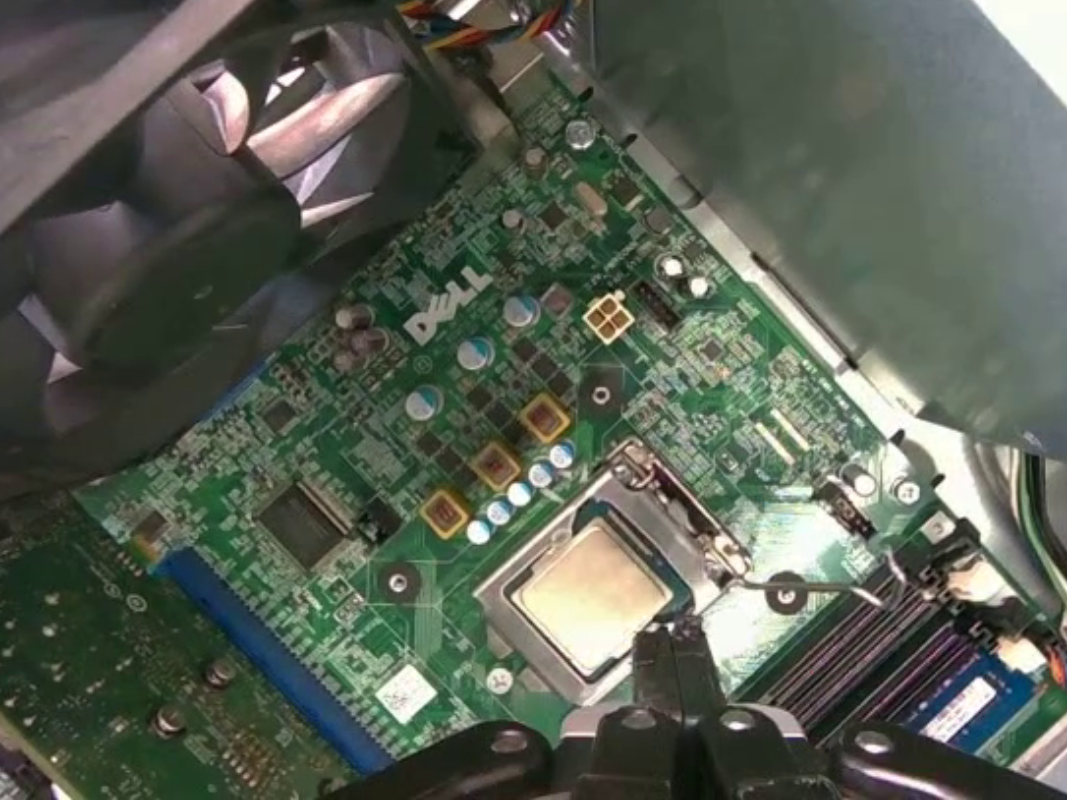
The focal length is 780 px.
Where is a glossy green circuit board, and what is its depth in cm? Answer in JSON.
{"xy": [720, 388], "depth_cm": 21.4}
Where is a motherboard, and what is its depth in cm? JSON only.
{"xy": [549, 435], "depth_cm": 20.5}
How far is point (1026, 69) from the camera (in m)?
0.072
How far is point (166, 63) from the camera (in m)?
0.066
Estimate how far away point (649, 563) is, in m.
0.209
